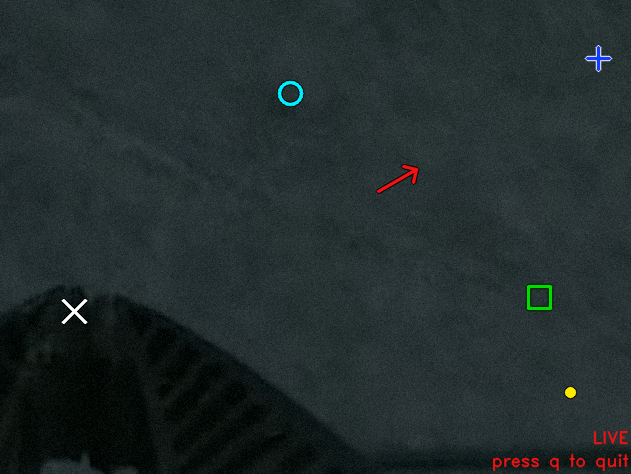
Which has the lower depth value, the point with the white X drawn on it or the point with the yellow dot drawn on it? the point with the white X drawn on it
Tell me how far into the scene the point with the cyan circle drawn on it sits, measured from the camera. 23.9 cm
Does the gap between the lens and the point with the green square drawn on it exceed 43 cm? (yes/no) no
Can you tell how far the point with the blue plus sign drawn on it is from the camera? 25.1 cm
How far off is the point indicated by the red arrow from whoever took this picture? 24.3 cm
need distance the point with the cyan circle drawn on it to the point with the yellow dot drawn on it 8.9 cm
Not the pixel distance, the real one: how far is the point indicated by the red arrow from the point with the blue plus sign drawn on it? 5.0 cm
